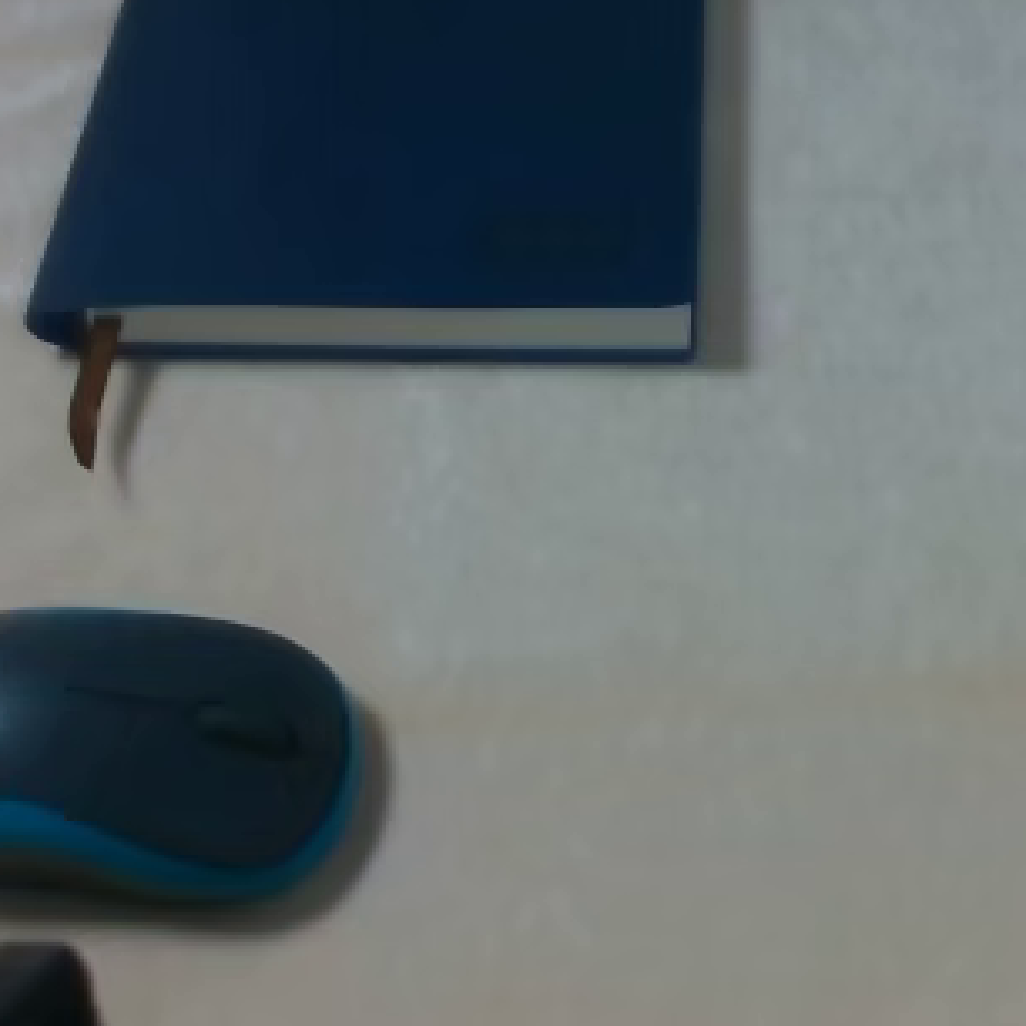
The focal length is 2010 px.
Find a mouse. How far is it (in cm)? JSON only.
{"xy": [162, 756], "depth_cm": 37.9}
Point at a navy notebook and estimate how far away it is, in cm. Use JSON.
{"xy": [393, 119], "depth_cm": 51.7}
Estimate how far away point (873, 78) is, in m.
0.564
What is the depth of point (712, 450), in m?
0.478
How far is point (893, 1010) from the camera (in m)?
0.391
